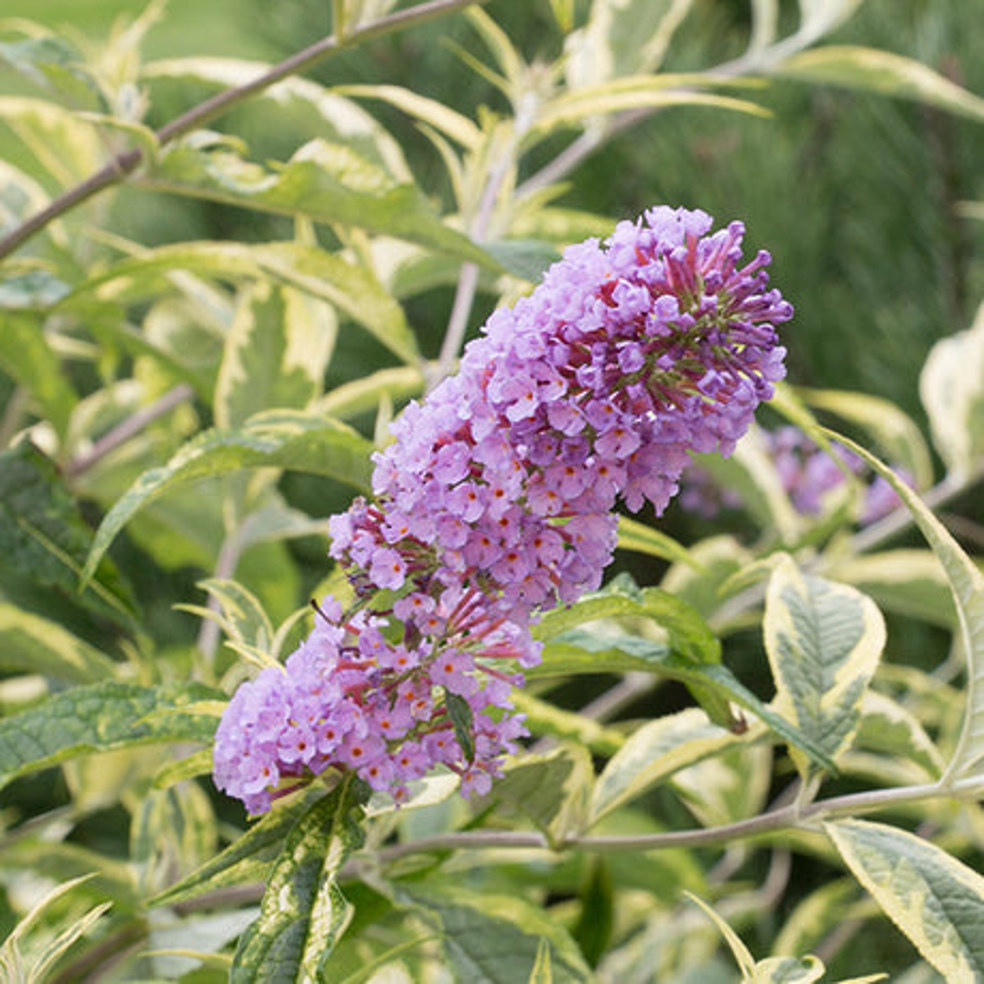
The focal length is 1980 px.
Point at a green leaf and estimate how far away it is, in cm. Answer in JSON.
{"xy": [313, 191], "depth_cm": 42.4}
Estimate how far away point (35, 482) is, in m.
0.449
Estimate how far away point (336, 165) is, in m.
0.429
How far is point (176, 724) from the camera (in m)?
0.372
